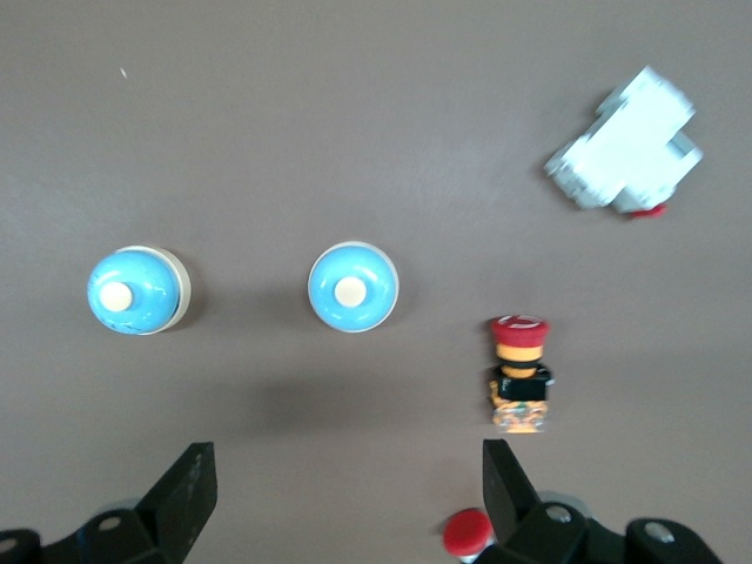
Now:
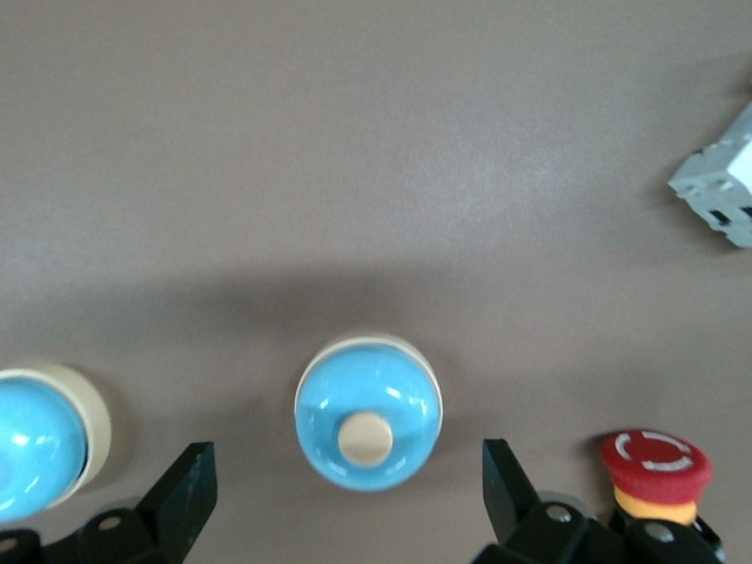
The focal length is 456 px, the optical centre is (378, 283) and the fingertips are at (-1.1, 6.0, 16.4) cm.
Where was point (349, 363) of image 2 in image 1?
[345, 253]
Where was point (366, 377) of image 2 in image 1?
[354, 261]
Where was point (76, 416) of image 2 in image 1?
[175, 279]
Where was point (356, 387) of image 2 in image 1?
[348, 265]
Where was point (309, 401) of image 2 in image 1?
[320, 271]
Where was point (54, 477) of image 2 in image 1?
[159, 314]
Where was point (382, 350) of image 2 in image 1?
[365, 250]
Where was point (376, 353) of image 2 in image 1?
[361, 250]
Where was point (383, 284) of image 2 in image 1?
[368, 212]
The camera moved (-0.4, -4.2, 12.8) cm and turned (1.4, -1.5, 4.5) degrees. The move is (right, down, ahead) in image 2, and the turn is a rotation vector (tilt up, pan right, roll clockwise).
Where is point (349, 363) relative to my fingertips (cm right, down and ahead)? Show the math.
Match in image 1: (345, 253)
Lens distortion: small
With the camera's turn undone = (345, 253) rotated by (-1.4, 1.5, -4.5) degrees = (355, 266)
Shift in y = 266 - 363 = -97 px
Pixels from centre = 266 - 283 = -17 px
Depth = (focal length * move down - pixels from centre * move ahead) / shift = (456 * (-4.2) - (-17) * 12.8) / (-97) = (-1915.2 - (-217.6)) / (-97) = -1697.6 / (-97) = 17.5 cm
Right of the camera = (x - centre x) * depth / focal length = (349 - 378) * 17.5 / 456 = -1.1 cm
Down from the camera = (y - centre y) * depth / focal length = (363 - 283) * 17.5 / 456 = 3.1 cm
From the fingertips = (right, down, depth) - fingertips = (-1.1, 3.1, 17.5) - (-1.1, 6.0, 16.4) = (0.0, -2.9, 1.1) cm
Between the fingers? no
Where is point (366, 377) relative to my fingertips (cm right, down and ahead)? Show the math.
Match in image 1: (354, 261)
Lens distortion: small
With the camera's turn undone = (354, 261) rotated by (-1.4, 1.5, -4.5) degrees = (365, 274)
Shift in y = 274 - 377 = -103 px
Pixels from centre = 274 - 283 = -9 px
Depth = (focal length * move down - pixels from centre * move ahead) / shift = (456 * (-4.2) - (-9) * 12.8) / (-103) = (-1915.2 - (-115.2)) / (-103) = -1800 / (-103) = 17.5 cm
Right of the camera = (x - centre x) * depth / focal length = (366 - 378) * 17.5 / 456 = -0.5 cm
Down from the camera = (y - centre y) * depth / focal length = (377 - 283) * 17.5 / 456 = 3.6 cm
From the fingertips = (right, down, depth) - fingertips = (-0.5, 3.6, 17.5) - (-1.1, 6.0, 16.4) = (0.6, -2.4, 1.1) cm
Between the fingers? no
